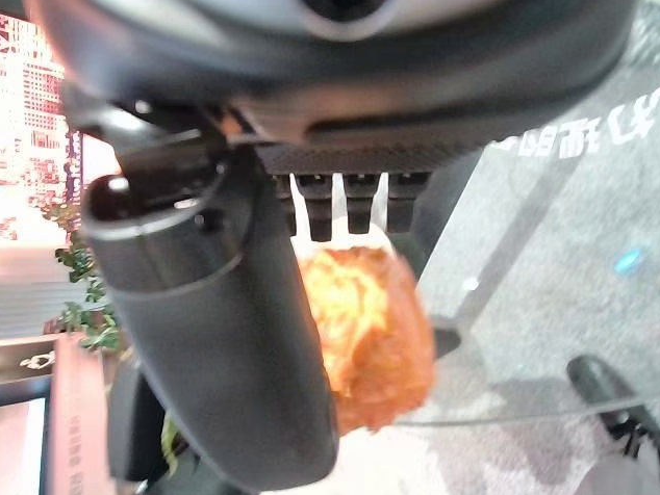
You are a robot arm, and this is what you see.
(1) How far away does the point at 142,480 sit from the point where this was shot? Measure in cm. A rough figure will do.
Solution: The point at 142,480 appears at a camera distance of 19 centimeters.
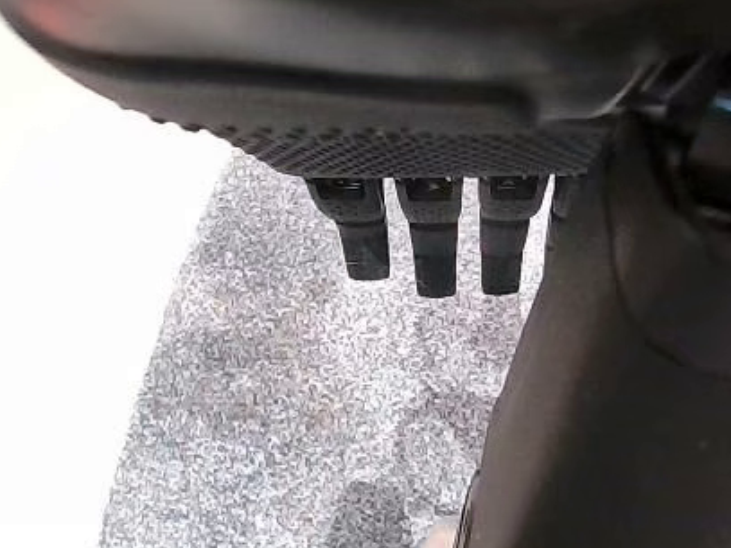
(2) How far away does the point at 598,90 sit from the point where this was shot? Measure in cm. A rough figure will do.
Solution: The point at 598,90 appears at a camera distance of 5 centimeters.
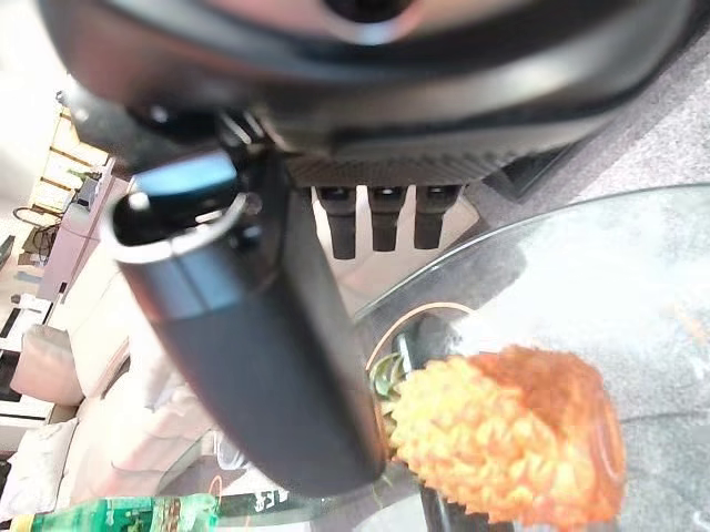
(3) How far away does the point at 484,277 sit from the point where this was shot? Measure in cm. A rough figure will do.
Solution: The point at 484,277 appears at a camera distance of 30 centimeters.
